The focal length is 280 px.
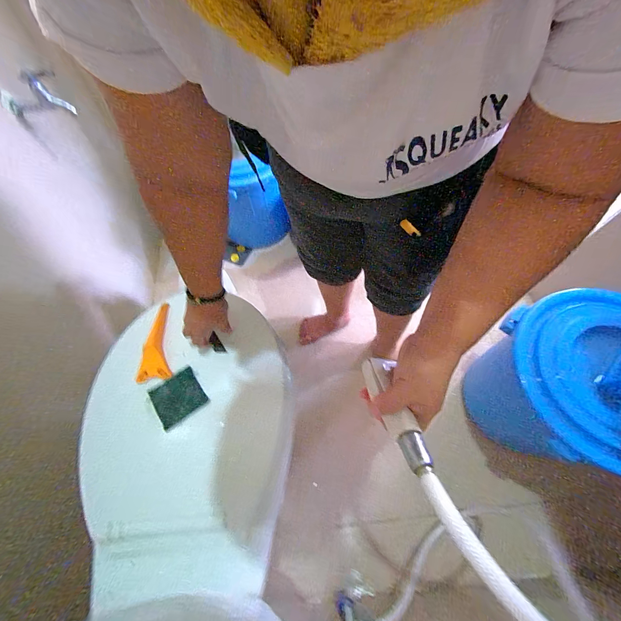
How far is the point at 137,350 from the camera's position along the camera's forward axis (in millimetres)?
519

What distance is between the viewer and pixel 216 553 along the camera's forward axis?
406mm

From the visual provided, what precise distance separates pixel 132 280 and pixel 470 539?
115.2 cm

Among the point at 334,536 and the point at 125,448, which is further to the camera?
the point at 334,536

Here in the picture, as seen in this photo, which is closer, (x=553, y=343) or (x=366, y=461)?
(x=553, y=343)

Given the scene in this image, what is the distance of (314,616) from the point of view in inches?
24.23

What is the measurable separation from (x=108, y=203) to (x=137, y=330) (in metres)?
0.693

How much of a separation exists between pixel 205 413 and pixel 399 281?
47.6 cm

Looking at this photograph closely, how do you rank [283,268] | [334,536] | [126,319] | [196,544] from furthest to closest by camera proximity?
[283,268], [126,319], [334,536], [196,544]

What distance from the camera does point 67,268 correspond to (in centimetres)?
78.4

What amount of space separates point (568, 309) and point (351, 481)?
687 millimetres

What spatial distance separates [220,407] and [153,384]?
4.81 inches

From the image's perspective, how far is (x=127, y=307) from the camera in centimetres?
97.8

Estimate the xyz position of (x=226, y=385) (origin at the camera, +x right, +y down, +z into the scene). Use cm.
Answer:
(-14.8, 13.3, 49.9)

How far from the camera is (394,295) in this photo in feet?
2.187

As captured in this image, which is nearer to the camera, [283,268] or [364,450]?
[364,450]

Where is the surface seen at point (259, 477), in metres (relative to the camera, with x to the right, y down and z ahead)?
(-0.082, 0.267, 0.450)

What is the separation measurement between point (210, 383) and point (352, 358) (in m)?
0.546

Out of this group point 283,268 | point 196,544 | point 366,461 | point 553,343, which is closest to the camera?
point 196,544

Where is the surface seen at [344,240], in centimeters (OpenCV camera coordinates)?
(7.9, -16.2, 65.5)

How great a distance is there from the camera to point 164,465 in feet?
1.407

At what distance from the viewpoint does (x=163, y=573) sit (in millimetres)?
395

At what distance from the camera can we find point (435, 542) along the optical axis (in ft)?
2.231
